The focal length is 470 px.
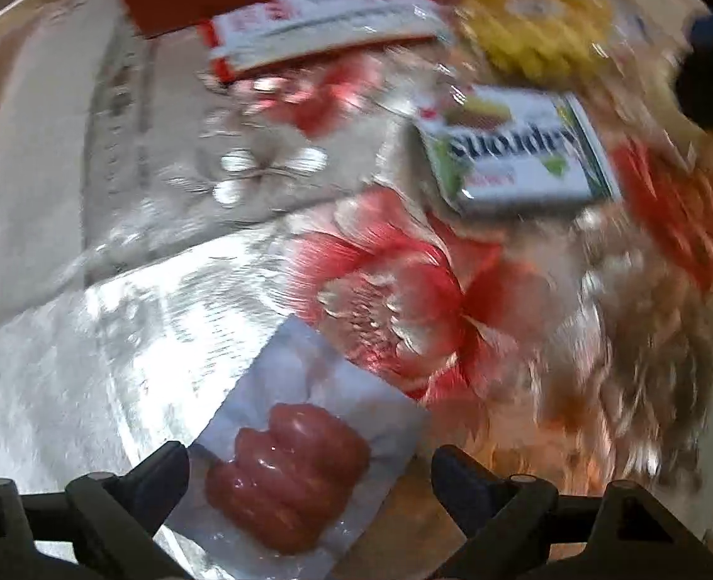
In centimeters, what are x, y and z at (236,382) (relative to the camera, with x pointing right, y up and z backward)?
(-4.4, -3.4, -16.5)

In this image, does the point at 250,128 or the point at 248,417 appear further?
the point at 250,128

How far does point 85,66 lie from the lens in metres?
0.227

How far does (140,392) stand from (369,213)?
0.116m

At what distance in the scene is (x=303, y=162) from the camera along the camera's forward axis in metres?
0.197

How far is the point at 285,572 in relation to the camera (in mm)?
141

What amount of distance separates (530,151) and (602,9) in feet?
0.332

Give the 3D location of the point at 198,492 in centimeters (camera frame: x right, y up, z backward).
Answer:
(-5.3, -6.8, -14.2)

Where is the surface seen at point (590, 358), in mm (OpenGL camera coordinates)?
(97, -26, -174)

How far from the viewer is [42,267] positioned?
17.9 cm

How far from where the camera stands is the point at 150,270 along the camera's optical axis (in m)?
0.180

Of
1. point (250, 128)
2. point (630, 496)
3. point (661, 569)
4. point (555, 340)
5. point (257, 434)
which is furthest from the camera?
point (250, 128)

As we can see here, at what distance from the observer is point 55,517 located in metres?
0.072

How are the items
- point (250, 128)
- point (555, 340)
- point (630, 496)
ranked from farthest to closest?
point (250, 128), point (555, 340), point (630, 496)

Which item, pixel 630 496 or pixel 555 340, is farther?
pixel 555 340

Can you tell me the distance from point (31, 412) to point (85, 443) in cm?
3.1

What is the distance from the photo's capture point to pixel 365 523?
14.8 centimetres

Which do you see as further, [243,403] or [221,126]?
[221,126]

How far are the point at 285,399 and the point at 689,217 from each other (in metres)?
0.220

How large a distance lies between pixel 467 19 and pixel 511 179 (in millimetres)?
97

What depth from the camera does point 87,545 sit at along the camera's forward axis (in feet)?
0.216

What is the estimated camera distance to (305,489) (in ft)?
0.465

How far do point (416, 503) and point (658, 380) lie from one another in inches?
4.73
